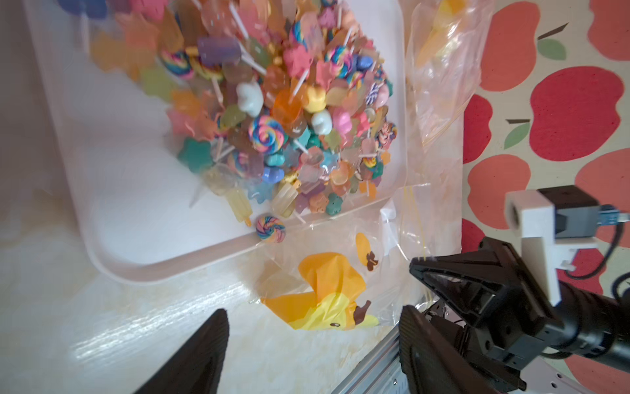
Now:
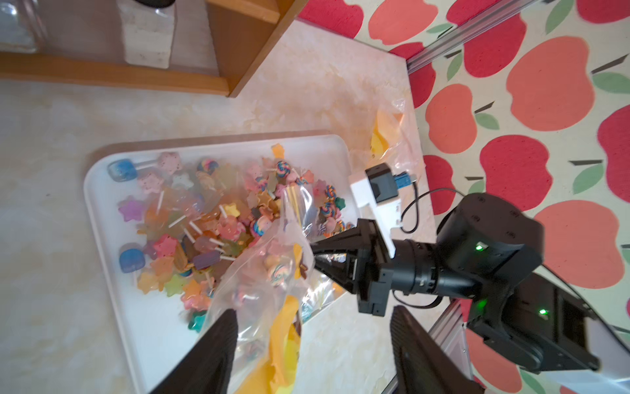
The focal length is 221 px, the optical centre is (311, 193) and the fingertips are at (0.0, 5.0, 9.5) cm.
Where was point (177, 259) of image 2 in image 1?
[165, 35]
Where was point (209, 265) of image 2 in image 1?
[221, 64]
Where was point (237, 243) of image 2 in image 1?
[266, 46]
